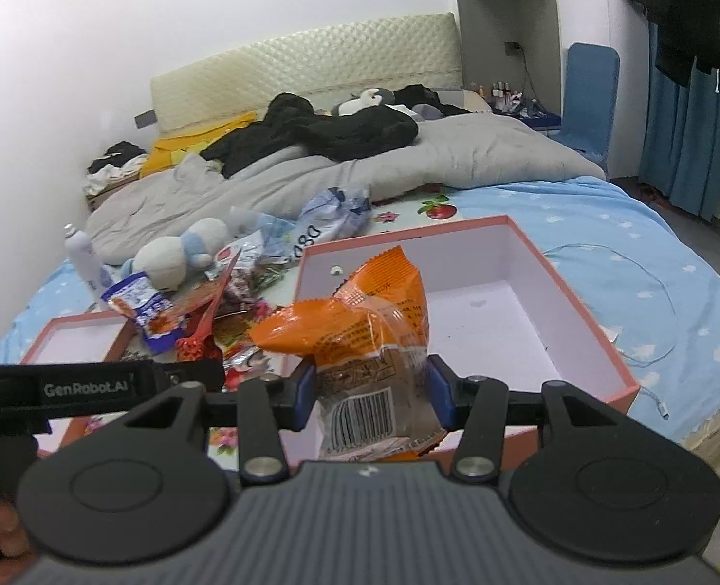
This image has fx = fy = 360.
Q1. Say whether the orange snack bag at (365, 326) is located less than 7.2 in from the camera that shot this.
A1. Yep

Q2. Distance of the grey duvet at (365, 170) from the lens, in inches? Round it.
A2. Estimated at 32 in.

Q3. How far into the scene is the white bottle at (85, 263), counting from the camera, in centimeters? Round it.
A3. 56 cm.

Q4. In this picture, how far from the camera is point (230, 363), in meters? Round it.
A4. About 0.51 m.

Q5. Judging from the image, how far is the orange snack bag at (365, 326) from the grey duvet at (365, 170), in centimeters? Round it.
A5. 74 cm or so.

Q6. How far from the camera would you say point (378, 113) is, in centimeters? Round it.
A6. 100 cm or so.

